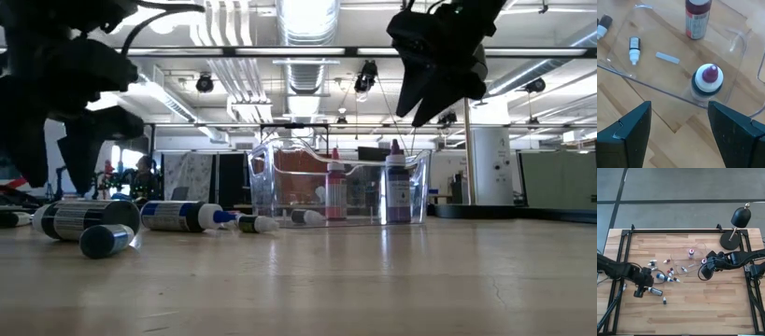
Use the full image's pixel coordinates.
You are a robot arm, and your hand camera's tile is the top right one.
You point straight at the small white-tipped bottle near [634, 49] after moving 2.8 inches left and 0.7 inches up.
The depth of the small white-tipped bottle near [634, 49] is 10.3 inches.
